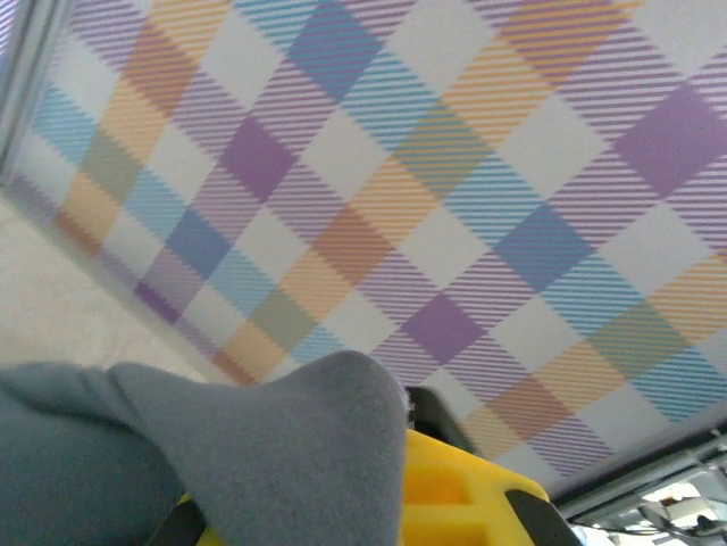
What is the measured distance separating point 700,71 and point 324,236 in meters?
0.454

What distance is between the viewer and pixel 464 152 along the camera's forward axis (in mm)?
530

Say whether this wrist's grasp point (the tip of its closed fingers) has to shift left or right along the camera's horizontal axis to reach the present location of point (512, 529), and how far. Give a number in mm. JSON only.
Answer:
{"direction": "right", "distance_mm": 19}

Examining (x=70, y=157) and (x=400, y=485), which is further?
(x=70, y=157)

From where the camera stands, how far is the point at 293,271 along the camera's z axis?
0.658m

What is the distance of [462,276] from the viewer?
1.947 feet

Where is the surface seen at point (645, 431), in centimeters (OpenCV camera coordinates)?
(40.2, 21.8, 61.4)

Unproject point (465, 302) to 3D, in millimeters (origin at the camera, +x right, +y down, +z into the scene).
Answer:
(147, 37, 607)

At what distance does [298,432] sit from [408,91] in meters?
0.510

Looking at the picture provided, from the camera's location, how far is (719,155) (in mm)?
463

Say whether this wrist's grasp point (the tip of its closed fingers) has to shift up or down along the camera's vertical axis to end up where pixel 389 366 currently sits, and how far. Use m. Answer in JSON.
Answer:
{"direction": "down", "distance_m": 0.105}

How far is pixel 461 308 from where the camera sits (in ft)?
2.009

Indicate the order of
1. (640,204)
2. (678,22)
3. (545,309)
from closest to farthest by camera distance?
1. (678,22)
2. (640,204)
3. (545,309)

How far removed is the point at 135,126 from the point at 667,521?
0.965 m

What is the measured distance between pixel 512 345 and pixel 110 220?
64.4 cm

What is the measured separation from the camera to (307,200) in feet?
1.997

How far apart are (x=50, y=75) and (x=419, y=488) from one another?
0.790 meters

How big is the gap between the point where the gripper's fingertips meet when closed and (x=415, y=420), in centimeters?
17.2

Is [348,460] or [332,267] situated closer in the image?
[348,460]

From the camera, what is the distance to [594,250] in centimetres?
53.6

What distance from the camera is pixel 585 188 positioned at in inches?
20.08

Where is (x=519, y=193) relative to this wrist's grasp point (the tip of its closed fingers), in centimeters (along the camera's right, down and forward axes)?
(19.4, -13.1, 43.9)

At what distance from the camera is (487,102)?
0.502 metres

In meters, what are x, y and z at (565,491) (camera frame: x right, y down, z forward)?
(0.325, 0.339, 0.690)

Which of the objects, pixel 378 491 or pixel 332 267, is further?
pixel 332 267

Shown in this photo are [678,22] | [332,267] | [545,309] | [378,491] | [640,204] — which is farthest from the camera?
[332,267]

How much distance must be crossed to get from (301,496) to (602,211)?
55.0 centimetres
